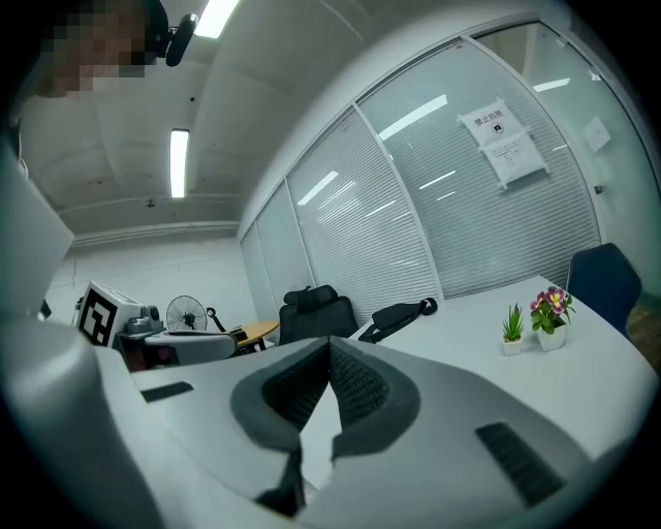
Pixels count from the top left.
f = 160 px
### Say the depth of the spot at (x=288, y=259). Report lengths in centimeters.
183.8 cm

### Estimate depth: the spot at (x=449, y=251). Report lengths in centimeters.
75.4 cm

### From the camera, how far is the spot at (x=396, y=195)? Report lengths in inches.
35.9 in

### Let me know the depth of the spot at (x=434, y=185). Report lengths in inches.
29.5 in

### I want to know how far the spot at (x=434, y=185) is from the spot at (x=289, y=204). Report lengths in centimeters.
143.3 cm

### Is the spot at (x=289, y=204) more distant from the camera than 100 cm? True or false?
true

